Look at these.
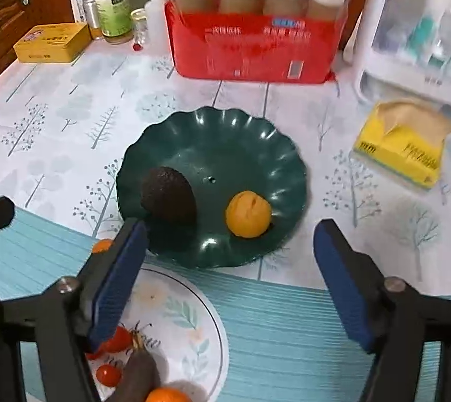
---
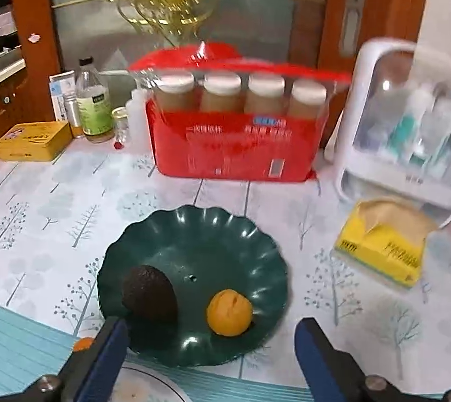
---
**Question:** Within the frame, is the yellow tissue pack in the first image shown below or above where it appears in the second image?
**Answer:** above

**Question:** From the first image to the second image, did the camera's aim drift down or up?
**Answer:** up

